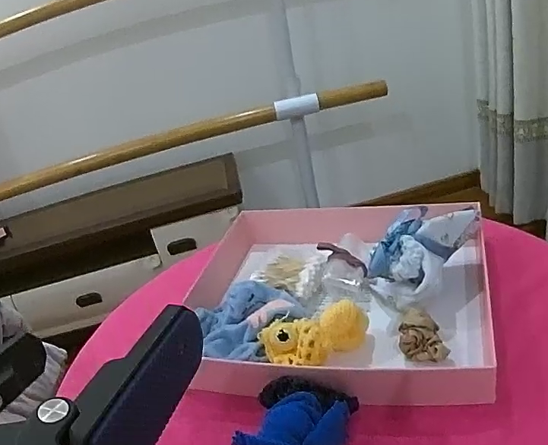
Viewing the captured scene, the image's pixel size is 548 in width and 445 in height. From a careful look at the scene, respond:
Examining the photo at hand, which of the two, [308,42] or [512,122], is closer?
[512,122]

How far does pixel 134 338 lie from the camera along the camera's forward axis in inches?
19.52

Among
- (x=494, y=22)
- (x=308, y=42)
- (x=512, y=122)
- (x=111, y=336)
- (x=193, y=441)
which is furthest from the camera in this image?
(x=308, y=42)

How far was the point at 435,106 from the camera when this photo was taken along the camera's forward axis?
1795 mm

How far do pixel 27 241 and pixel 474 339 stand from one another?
149.2cm

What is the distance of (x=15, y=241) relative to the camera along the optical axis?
1.48m

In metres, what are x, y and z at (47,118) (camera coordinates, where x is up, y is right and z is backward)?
(0.343, -0.849, -1.551)

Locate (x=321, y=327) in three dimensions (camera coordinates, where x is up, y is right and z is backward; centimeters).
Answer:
(-8.9, 3.7, -39.1)

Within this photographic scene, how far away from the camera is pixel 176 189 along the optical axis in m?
1.53

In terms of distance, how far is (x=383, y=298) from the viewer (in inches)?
17.94

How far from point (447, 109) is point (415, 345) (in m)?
1.66

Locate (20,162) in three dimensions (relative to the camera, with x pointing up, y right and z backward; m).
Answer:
(0.195, -0.986, -1.599)

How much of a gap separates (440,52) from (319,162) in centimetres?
65.6

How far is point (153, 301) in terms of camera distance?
547 millimetres

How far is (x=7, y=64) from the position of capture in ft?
4.70

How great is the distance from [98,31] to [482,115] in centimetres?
145.3

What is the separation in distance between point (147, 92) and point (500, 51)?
1208mm

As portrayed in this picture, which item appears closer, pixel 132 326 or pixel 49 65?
pixel 132 326

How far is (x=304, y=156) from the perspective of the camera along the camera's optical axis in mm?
1490

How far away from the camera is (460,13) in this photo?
5.315 ft

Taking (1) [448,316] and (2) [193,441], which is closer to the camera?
(2) [193,441]

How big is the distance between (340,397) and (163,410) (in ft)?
0.90

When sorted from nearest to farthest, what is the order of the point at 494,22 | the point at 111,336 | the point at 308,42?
the point at 111,336 < the point at 494,22 < the point at 308,42
